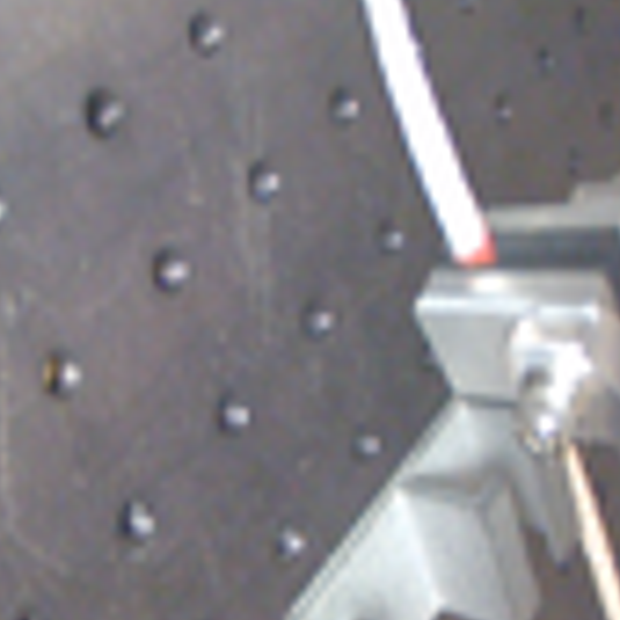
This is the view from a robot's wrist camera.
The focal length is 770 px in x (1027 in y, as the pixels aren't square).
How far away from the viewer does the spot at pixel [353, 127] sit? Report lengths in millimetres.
About 163 mm
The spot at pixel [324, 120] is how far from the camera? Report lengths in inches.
About 6.2 in
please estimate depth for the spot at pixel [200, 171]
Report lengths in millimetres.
About 141 mm
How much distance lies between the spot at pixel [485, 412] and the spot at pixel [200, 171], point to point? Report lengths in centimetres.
About 8.4 cm
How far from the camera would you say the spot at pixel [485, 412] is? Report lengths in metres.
About 0.181 m
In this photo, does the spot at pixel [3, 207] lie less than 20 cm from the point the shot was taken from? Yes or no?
Yes
